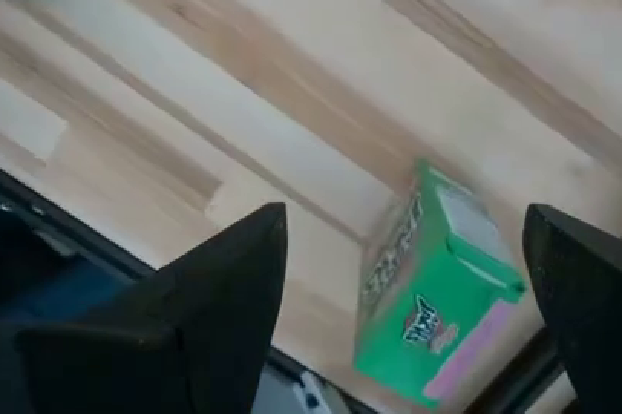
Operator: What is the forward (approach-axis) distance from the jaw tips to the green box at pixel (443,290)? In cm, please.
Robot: Roughly 6.7 cm ahead of the tips.
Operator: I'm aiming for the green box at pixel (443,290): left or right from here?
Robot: I'm going with right.
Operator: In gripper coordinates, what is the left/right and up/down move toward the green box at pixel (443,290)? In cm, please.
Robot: It's 2.2 cm right and 6.8 cm down.
